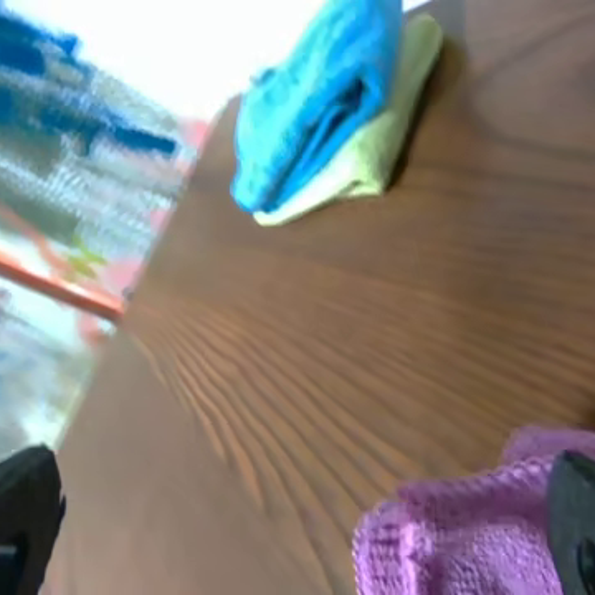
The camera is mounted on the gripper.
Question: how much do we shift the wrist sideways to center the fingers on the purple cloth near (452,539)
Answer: 3.9 cm right

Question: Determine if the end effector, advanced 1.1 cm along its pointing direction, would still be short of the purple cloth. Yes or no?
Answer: Yes

